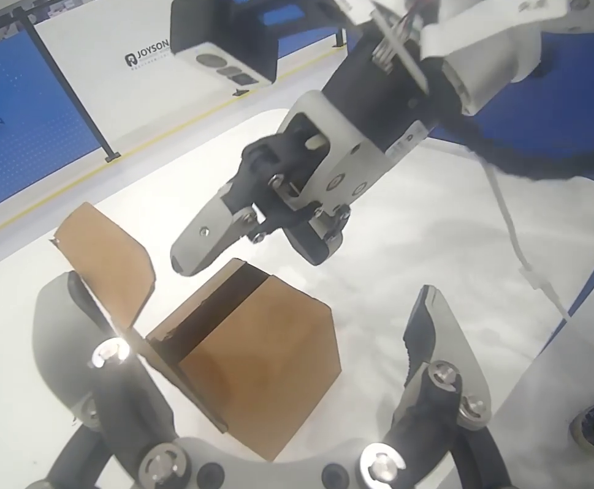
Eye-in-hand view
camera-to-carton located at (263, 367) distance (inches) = 5.5
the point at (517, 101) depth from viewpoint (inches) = 12.9
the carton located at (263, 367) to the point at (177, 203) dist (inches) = 14.5
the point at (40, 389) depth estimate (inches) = 9.6
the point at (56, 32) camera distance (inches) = 83.1
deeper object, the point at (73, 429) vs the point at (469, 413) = point at (73, 429)
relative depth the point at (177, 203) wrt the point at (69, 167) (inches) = -82.7
